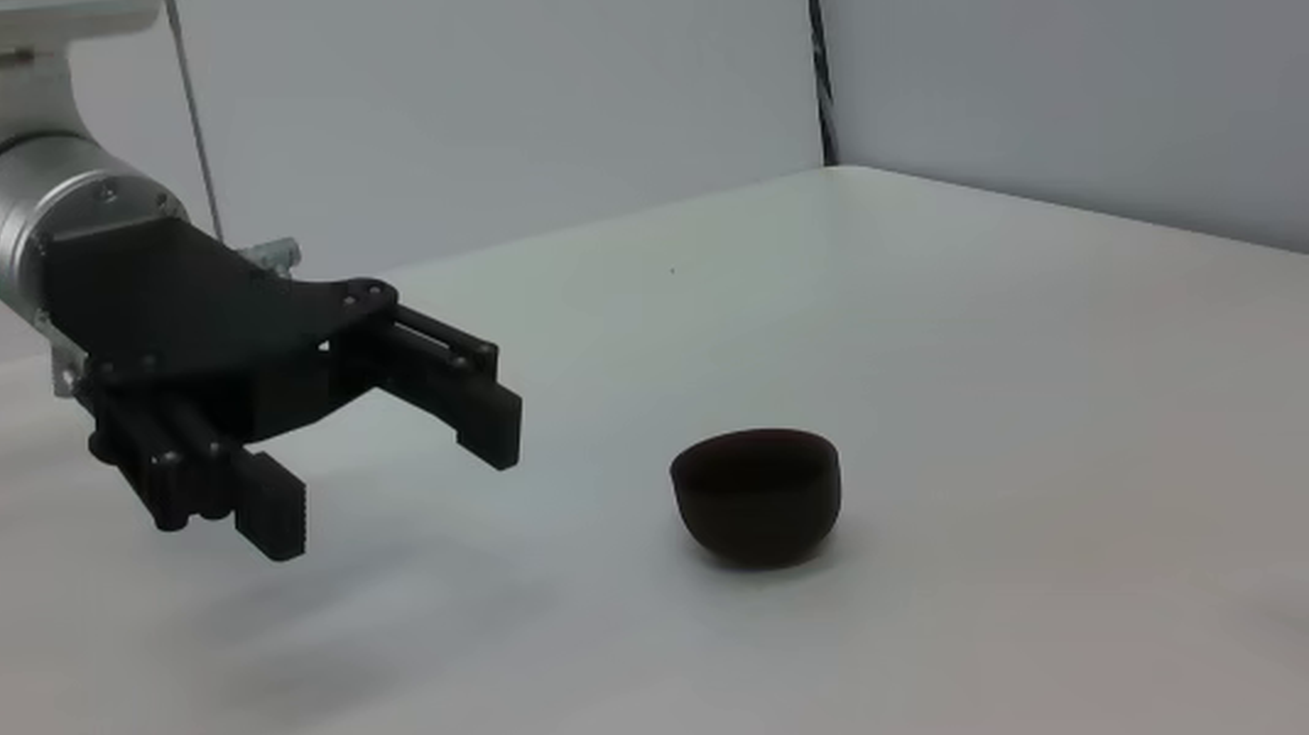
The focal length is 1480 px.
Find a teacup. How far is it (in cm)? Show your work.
Pixel: (756, 496)
Opposite edges: (677, 499), (839, 499)
Size in the image = 839 - 677 = 162 px
Physical size ≈ 4.9 cm
Depth = focal length · physical size / size in the image = 1480 · 4.9 / 162 = 44.8 cm
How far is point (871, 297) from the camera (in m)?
0.716
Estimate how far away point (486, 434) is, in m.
0.425
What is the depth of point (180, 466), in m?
0.377
